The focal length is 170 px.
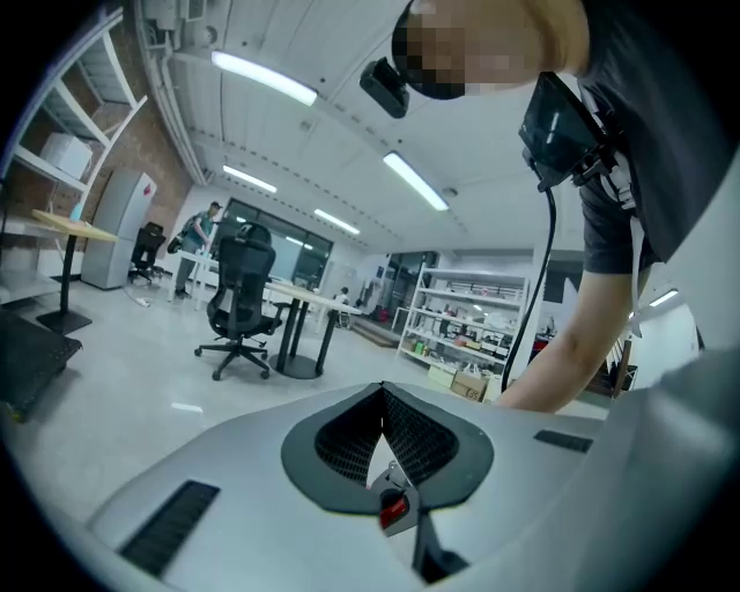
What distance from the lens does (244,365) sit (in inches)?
50.38

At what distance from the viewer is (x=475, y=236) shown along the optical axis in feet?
11.75

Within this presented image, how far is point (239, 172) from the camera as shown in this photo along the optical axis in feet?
8.19

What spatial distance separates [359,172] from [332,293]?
3.25 metres

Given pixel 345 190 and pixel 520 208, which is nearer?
pixel 520 208

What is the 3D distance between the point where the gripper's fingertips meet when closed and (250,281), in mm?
1301

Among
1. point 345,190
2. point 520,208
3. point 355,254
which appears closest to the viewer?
point 520,208

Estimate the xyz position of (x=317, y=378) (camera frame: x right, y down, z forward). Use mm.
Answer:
(-534, 792, 1534)

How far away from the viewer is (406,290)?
4914 mm

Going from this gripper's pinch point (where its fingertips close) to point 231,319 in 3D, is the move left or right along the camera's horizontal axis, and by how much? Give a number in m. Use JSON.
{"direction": "left", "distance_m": 0.983}

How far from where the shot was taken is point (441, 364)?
7.771 ft

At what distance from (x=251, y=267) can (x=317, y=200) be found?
362.3 cm

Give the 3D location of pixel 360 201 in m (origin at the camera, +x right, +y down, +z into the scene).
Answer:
(-0.299, -2.120, 3.646)

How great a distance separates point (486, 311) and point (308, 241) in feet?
15.67

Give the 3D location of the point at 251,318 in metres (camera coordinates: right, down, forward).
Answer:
(-0.855, 0.160, 1.077)

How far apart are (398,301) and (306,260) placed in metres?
2.91

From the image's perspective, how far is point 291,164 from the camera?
266.6 centimetres

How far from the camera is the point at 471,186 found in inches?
87.87

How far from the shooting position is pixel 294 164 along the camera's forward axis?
2.67 metres

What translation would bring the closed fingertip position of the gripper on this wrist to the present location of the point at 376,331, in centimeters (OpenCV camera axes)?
(5.8, 75.7, 381.9)

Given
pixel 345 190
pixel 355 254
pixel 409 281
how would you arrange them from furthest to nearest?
1. pixel 355 254
2. pixel 409 281
3. pixel 345 190

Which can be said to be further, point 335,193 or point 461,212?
point 335,193

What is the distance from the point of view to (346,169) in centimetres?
262.7

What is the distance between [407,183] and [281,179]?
273.2 centimetres

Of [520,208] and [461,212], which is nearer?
[520,208]

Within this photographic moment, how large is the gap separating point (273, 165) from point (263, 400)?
390.1 cm

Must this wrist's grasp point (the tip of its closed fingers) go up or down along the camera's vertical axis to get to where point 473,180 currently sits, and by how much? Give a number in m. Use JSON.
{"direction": "up", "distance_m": 1.749}
